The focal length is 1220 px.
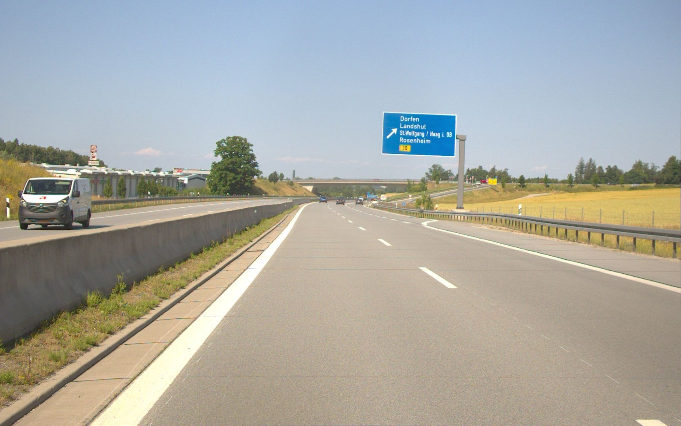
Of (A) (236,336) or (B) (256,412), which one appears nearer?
(B) (256,412)

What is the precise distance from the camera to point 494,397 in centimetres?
930

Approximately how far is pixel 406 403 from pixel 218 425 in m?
1.58

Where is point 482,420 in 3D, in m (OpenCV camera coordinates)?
(0.99, 1.44, 8.32)

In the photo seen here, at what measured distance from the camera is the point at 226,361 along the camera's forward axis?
36.7 feet

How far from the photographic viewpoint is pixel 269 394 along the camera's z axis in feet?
30.4

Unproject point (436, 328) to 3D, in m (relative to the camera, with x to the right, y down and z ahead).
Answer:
(1.13, 1.38, 14.04)

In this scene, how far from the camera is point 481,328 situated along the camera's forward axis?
14.1m

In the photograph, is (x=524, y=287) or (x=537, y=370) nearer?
(x=537, y=370)

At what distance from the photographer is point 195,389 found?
956 cm

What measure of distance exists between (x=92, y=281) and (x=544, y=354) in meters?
6.46

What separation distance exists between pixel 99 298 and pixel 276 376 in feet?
17.8

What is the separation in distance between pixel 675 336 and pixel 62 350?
6.69m

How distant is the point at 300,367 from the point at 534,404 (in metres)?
2.58

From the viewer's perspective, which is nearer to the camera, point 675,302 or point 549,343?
point 549,343

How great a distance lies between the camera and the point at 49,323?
1277cm

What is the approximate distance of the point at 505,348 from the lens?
483 inches

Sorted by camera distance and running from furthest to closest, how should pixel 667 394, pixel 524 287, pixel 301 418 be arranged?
1. pixel 524 287
2. pixel 667 394
3. pixel 301 418

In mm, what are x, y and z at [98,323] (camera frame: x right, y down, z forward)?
(-2669, 1269, 13516)

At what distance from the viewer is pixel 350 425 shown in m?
8.10

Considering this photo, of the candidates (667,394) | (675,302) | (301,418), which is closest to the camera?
(301,418)

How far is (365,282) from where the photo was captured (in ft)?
69.6

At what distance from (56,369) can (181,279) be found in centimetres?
1015
